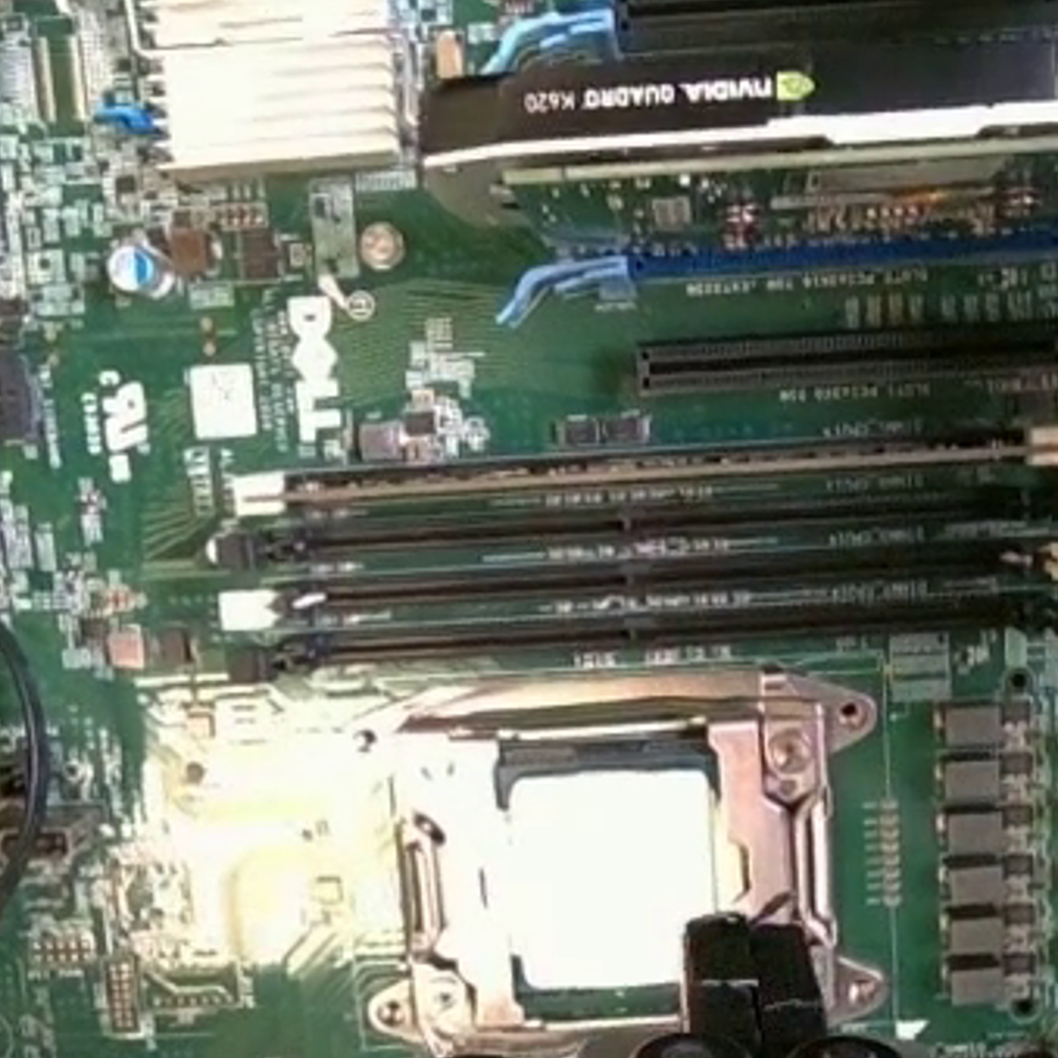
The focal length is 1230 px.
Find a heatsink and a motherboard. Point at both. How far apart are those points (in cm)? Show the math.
Heatsink: pixel (266, 39), depth ~ 21.5 cm
Motherboard: pixel (310, 335), depth ~ 23.0 cm
Offset in the image plane ~ 4.9 cm
Depth offset = 23.0 - 21.5 = 1.5 cm
Straight-line distance = sqrt(offset in the image plane**2 + depth offset**2) = sqrt(4.9**2 + 1.5**2) = 5.1 cm
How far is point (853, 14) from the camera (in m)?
0.21
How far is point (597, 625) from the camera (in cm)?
23.3
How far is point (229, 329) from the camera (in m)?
0.23
